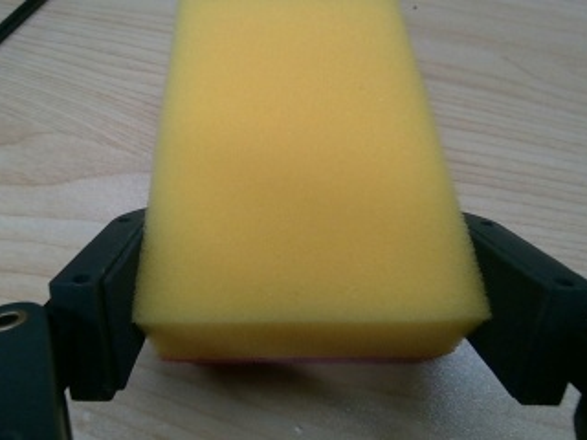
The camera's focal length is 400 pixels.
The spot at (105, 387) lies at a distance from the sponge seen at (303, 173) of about 5.4 centimeters.
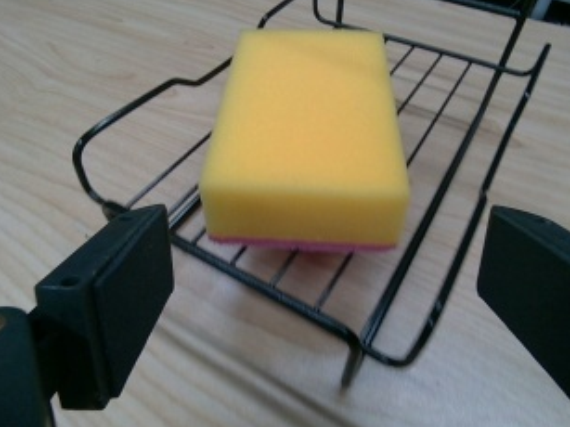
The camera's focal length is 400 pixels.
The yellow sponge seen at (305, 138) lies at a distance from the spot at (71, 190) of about 14.7 centimeters.
